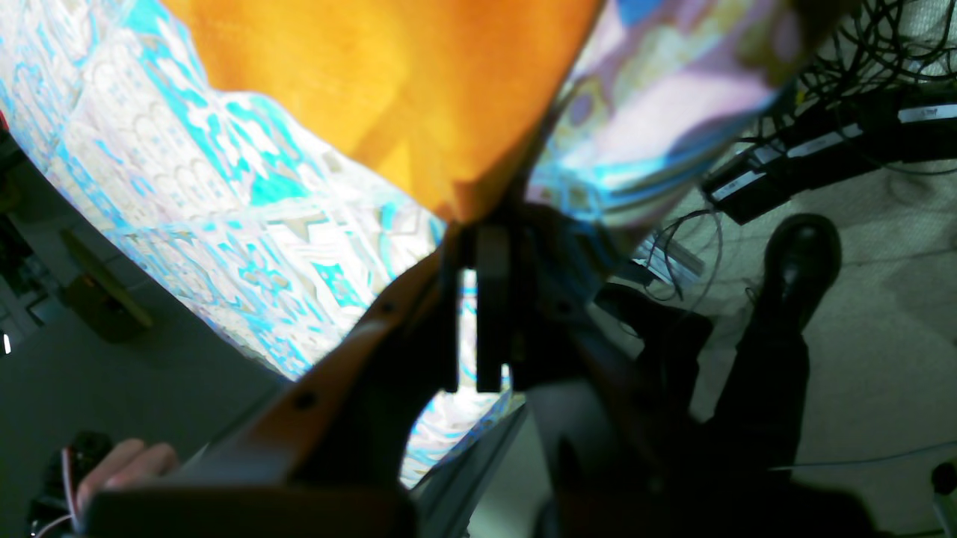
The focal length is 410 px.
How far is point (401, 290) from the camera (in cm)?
8.9
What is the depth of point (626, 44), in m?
0.07
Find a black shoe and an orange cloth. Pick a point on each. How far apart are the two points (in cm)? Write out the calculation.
Black shoe: at (802, 252), depth ≈ 71.8 cm
Orange cloth: at (416, 79), depth ≈ 8.9 cm
Gap across the image ≈ 58.1 cm
Depth gap = 71.8 − 8.9 = 62.9 cm
Total distance = √(gap across the image² + depth gap²) = √(58.1² + 62.9²) = 85.6 cm
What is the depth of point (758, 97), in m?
0.07
